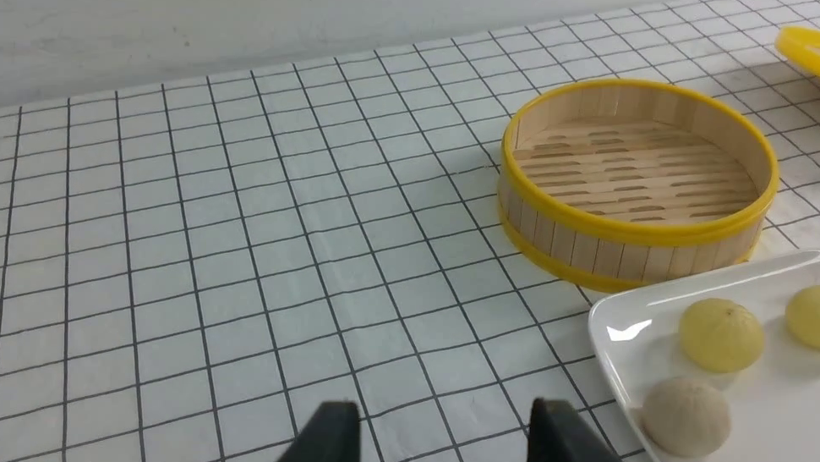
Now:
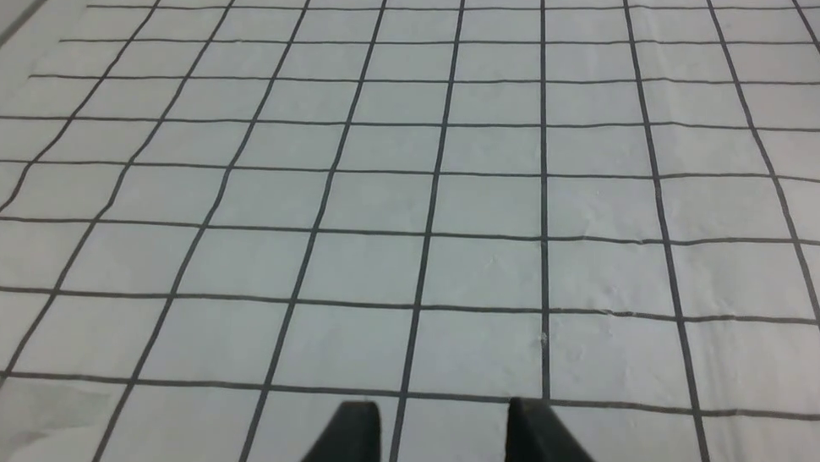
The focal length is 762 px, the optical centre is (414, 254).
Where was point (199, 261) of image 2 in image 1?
out of view
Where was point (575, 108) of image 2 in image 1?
[292, 329]
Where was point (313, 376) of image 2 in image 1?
out of view
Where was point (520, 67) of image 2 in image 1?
[247, 302]
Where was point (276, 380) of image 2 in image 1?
out of view
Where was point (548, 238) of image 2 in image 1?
hidden
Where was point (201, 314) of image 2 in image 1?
out of view
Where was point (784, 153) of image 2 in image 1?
[420, 331]
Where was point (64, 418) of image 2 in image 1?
out of view
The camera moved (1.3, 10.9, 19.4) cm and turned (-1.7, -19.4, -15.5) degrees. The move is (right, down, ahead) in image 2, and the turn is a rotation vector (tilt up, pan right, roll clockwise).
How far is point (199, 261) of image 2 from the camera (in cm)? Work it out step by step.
Same point in image 1: out of view, so can't triangulate
Depth by eye ≈ 30.1 cm
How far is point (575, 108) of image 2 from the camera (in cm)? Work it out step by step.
Same point in image 1: (292, 329)
Lens distortion: small
With the camera's turn undone = (292, 329) rotated by (1.7, 19.4, 15.5) degrees = (537, 306)
Shift in y = 306 − 108 = 198 px
Pixels from centre = 306 − 254 = 52 px
Depth = (focal length × move down − pixels from centre × move ahead) ÷ shift = (762 × 10.9 − 52 × 19.4) ÷ 198 = (8305.8 − 1008.8) ÷ 198 = 7297 ÷ 198 = 36.9 cm
